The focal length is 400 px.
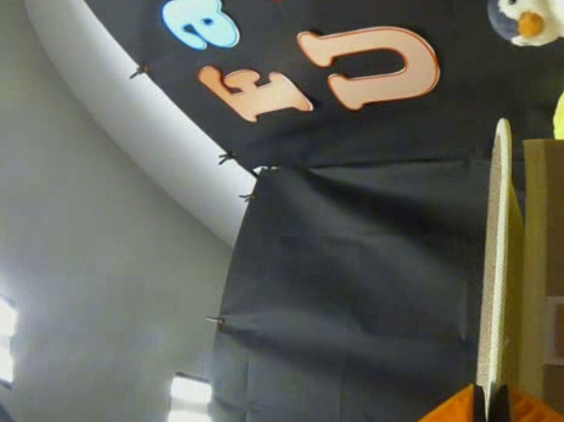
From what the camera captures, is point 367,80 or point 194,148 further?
point 194,148

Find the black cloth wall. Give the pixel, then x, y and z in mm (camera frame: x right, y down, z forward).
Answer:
(355, 279), at (219, 239, 1205)

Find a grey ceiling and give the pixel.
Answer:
(62, 255)

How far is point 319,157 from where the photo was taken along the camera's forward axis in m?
1.499

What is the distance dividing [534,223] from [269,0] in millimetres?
876

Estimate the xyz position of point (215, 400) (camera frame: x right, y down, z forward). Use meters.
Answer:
(-0.337, 0.763, 1.350)

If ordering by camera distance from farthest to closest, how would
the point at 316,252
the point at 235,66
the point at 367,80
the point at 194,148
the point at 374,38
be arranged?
the point at 194,148
the point at 316,252
the point at 235,66
the point at 367,80
the point at 374,38

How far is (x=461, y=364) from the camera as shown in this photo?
0.877 m

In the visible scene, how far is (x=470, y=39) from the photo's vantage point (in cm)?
71.5

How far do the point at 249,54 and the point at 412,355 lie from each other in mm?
1037

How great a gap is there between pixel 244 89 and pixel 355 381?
1038mm

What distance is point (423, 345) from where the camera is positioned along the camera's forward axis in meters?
0.966

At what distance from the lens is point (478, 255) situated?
3.262ft

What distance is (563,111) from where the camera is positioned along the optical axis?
428 mm

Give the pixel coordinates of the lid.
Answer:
[498,255]

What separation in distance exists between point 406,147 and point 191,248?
6.973 feet

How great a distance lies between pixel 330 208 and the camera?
1402mm

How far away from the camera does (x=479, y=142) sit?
105.0cm

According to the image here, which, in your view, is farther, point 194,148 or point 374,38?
point 194,148

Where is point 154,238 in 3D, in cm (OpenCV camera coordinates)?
(-93.6, 20.1, 273.9)
